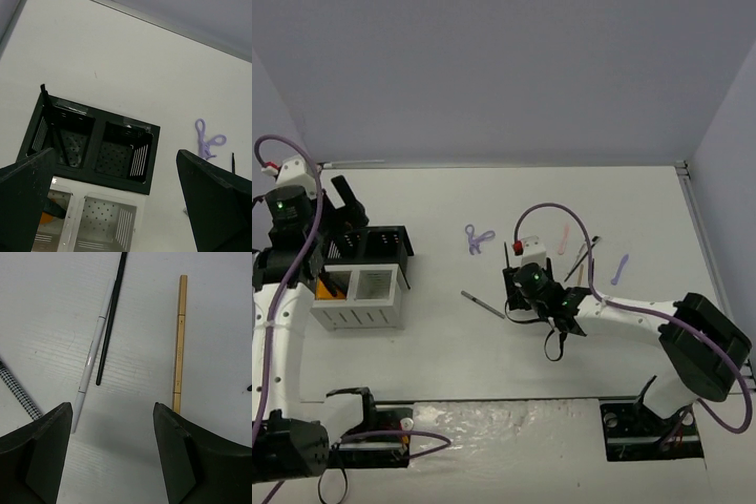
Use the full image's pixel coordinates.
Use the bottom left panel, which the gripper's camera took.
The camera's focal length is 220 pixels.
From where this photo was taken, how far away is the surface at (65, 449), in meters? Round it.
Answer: 0.13
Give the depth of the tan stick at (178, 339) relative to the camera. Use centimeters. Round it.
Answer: 20
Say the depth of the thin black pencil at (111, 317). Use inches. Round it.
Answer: 8
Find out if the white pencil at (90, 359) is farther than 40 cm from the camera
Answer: no
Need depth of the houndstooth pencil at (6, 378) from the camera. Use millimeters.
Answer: 196
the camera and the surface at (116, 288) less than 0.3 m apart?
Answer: yes
